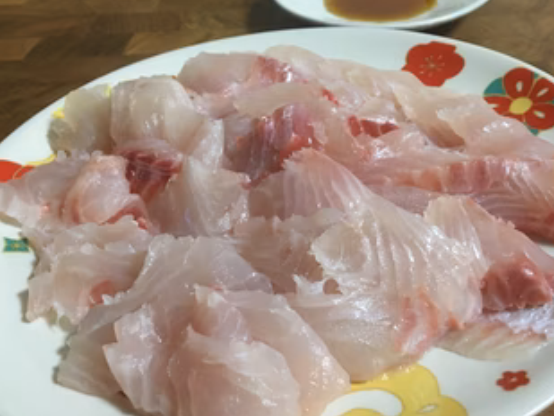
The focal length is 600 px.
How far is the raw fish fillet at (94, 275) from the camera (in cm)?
19.7
